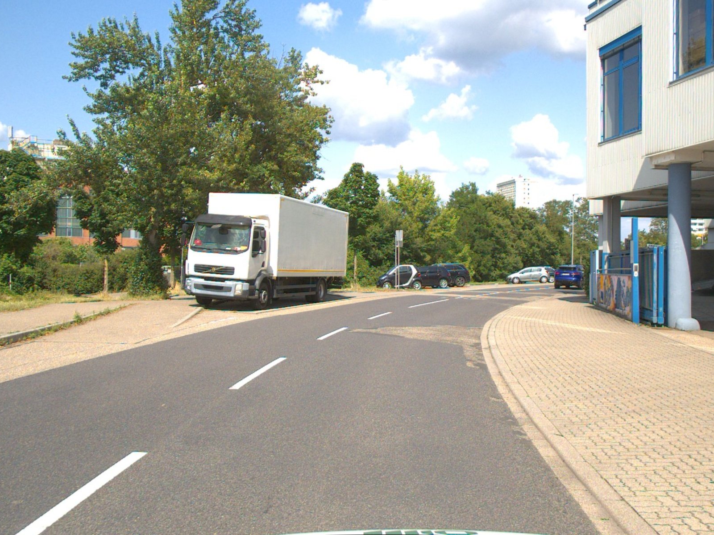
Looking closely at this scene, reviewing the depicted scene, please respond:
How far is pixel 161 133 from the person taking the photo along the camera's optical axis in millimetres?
23292

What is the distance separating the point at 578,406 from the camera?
323 inches

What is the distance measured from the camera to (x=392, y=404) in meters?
8.22

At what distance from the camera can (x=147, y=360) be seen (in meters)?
11.3

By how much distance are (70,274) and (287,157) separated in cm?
2473

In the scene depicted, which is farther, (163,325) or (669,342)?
(163,325)

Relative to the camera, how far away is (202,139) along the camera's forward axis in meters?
25.5

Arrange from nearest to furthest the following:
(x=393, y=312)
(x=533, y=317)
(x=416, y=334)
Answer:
(x=416, y=334) < (x=533, y=317) < (x=393, y=312)

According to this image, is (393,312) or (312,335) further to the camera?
(393,312)

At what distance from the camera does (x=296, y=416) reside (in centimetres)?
733

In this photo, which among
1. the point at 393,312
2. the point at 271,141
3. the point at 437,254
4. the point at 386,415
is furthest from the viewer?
the point at 437,254

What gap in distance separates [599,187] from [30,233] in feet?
96.8

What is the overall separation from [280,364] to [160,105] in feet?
47.6

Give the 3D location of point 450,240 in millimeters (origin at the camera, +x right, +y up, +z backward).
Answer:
(8626, 2387, -66553)

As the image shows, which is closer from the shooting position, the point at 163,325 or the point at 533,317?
the point at 163,325

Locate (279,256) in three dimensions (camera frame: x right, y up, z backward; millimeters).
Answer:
(-2510, 332, -23352)

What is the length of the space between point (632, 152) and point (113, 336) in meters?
18.0

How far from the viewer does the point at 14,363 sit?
1064cm

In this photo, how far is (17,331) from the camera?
45.1 ft

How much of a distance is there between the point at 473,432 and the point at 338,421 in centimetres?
134

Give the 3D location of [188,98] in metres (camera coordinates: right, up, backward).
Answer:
(-5.55, 5.32, -24.01)

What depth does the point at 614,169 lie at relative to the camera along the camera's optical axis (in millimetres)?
25405

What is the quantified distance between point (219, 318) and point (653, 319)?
11521 mm
